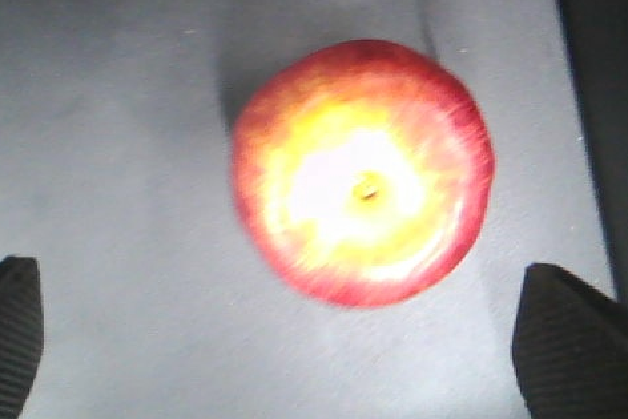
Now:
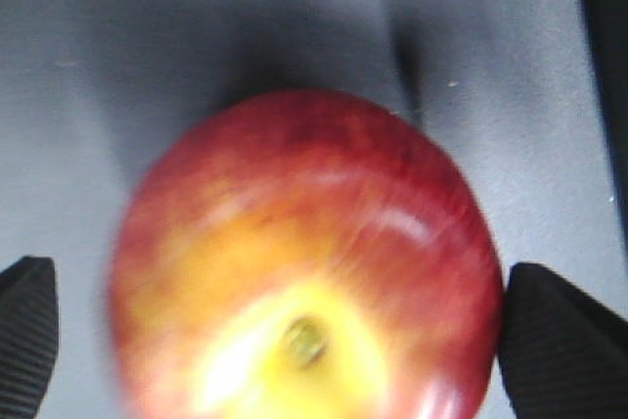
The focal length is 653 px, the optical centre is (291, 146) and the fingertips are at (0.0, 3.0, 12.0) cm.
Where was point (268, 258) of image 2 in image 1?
[346, 121]
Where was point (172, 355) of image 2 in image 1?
[279, 184]
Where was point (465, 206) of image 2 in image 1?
[467, 100]
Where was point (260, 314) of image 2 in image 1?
[340, 156]
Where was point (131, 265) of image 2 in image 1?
[254, 133]
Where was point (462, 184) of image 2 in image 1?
[466, 92]
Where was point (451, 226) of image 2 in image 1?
[459, 109]
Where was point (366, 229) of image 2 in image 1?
[406, 107]
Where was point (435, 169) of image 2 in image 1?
[446, 80]
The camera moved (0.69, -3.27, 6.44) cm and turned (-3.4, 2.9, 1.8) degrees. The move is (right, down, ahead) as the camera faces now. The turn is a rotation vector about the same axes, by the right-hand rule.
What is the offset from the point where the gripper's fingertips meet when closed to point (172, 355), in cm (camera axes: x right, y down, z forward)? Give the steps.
Same point in image 1: (279, 184)
Lens distortion: small
Corrected for the turn = (279, 184) rotated by (3.4, -2.9, -1.8) degrees = (247, 146)
Disparity in y = 146 - 355 = -209 px
Pixels from centre = 146 - 146 = 0 px
Depth = (focal length * move down - pixels from centre * move ahead) / disparity = (653 * (-3.27) - 0 * 6.44) / (-209) = (-2135.31 - 0) / (-209) = -2135.31 / (-209) = 10.2 cm
Right of the camera = (x - centre x) * depth / focal length = (172 - 291) * 10.2 / 653 = -1.9 cm
Down from the camera = (y - centre y) * depth / focal length = (355 - 146) * 10.2 / 653 = 3.3 cm
From the fingertips = (right, down, depth) - fingertips = (-1.9, 3.3, 10.2) - (0.0, 3.0, 12.0) = (-1.9, 0.3, -1.8) cm
Between the fingers? yes
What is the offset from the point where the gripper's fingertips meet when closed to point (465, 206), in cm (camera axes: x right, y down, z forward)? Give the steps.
Same point in image 1: (467, 100)
Lens distortion: small
Corrected for the turn = (467, 100) rotated by (3.4, -2.9, -1.8) degrees = (431, 57)
Disparity in y = 57 - 206 = -149 px
Pixels from centre = 57 - 146 = -89 px
Depth = (focal length * move down - pixels from centre * move ahead) / disparity = (653 * (-3.27) - (-89) * 6.44) / (-149) = (-2135.31 - (-573.16)) / (-149) = -1562.15 / (-149) = 10.5 cm
Right of the camera = (x - centre x) * depth / focal length = (465 - 291) * 10.5 / 653 = 2.8 cm
Down from the camera = (y - centre y) * depth / focal length = (206 - 146) * 10.5 / 653 = 1.0 cm
From the fingertips = (right, down, depth) - fingertips = (2.8, 1.0, 10.5) - (0.0, 3.0, 12.0) = (2.8, -2.0, -1.5) cm
Between the fingers? no
